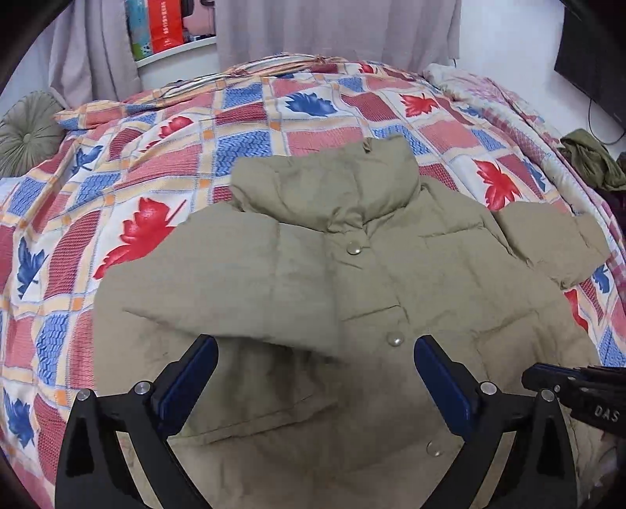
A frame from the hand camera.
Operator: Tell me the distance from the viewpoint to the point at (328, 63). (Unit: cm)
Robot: Around 58.3 cm.
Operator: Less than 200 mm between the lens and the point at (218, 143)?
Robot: No
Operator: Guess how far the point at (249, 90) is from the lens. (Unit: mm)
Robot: Looks like 462 mm.
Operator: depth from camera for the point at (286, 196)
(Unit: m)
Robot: That's 0.239 m.
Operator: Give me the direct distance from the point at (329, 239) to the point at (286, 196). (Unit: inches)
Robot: Just about 2.5 in.
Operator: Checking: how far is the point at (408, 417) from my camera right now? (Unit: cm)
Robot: Maybe 15.0 cm.
